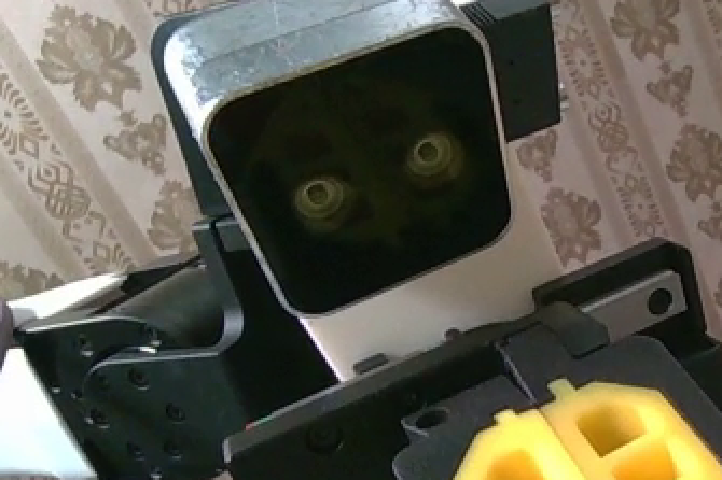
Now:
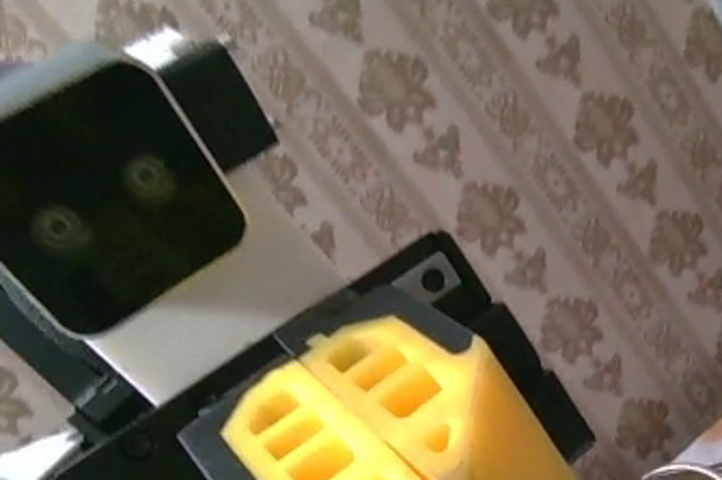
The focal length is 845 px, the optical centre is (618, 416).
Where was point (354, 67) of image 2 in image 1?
hidden
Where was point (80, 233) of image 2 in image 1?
moved
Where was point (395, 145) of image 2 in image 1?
hidden
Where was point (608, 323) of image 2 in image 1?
hidden
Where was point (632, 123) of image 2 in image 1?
out of view
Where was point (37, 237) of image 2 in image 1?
moved
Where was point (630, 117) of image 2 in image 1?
out of view
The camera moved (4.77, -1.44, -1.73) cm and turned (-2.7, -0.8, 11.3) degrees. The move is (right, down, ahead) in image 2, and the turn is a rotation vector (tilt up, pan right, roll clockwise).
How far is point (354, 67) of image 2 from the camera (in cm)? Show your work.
In image 1: hidden, so can't triangulate
Estimated depth ≈ 71.2 cm
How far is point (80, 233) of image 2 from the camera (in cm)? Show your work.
In image 1: it moved, so can't triangulate
Estimated depth ≈ 15.4 cm
